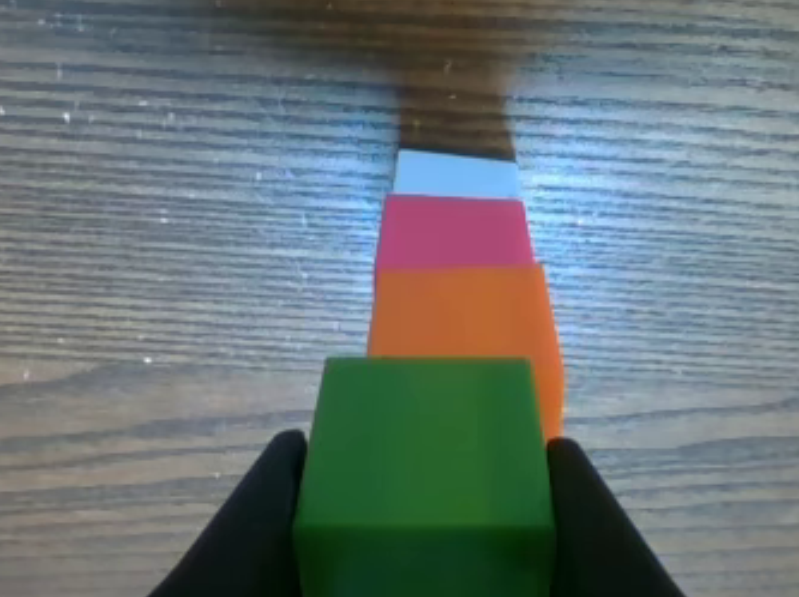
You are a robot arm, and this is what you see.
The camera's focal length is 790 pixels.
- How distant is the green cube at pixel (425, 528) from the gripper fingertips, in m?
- ~0.024 m
